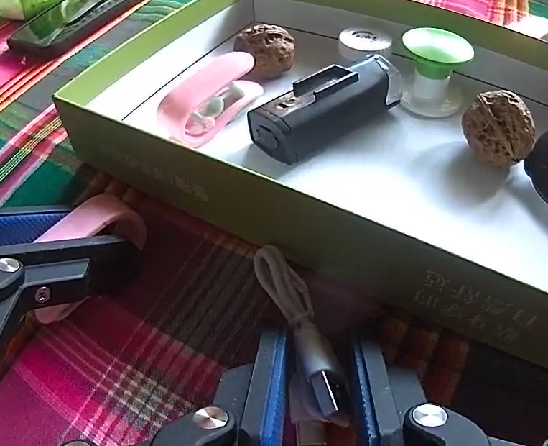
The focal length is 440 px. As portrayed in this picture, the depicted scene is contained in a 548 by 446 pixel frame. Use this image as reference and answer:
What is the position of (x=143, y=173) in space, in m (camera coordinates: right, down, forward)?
(-0.048, -0.018, 0.157)

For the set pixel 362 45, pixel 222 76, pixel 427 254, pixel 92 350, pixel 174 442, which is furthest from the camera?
pixel 362 45

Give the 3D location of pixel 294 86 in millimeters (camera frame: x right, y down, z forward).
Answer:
(8, -55, 172)

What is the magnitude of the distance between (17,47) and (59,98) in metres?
0.175

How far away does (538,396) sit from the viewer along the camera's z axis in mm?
109

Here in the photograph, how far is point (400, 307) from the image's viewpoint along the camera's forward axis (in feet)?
0.429

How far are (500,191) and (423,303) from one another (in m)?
0.069

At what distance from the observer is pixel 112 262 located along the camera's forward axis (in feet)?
0.443

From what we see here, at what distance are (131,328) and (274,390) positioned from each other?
65 millimetres

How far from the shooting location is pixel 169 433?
2.94 inches

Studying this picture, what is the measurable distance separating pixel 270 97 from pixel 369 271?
111mm

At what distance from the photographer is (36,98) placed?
0.752 feet

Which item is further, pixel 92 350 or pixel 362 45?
pixel 362 45

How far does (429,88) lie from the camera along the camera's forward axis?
184 millimetres

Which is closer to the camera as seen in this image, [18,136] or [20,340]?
[20,340]

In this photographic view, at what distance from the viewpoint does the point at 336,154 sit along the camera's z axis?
0.576ft

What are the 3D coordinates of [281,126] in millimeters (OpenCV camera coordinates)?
(2, -35, 159)

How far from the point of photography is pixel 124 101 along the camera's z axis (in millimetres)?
193

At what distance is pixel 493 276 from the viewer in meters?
0.097

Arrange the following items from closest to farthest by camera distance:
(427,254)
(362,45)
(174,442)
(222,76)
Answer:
(174,442) → (427,254) → (222,76) → (362,45)

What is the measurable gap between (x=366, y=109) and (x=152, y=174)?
0.090m

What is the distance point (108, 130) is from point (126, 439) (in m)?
0.103
